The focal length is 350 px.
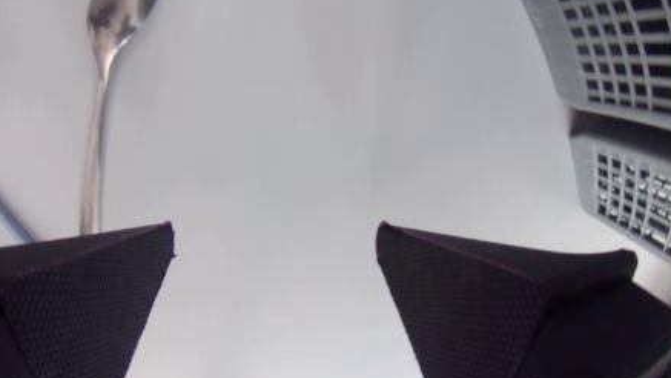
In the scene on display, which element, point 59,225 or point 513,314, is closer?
point 513,314

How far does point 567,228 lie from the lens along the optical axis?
15.4cm

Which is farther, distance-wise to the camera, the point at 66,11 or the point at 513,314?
the point at 66,11

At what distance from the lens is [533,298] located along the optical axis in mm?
48

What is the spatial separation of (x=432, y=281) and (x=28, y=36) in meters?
0.18

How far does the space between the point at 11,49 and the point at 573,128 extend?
26.4 cm

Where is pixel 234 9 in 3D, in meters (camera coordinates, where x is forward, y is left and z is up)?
(0.108, 0.035, 0.063)

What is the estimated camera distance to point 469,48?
12.2 centimetres

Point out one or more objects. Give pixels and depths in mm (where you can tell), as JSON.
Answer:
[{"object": "basket", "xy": [662, 66]}, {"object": "spoon", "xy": [109, 34], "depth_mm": 102}]

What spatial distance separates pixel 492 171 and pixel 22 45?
0.701 feet

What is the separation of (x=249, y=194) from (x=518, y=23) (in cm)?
13.1

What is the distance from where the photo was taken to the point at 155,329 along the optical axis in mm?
145

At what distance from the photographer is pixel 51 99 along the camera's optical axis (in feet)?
0.35

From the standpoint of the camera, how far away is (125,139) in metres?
0.12

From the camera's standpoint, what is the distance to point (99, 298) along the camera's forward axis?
0.189ft

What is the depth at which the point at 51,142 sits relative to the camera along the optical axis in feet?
0.37

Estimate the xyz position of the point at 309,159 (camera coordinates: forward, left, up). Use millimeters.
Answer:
(127, 10, 11)
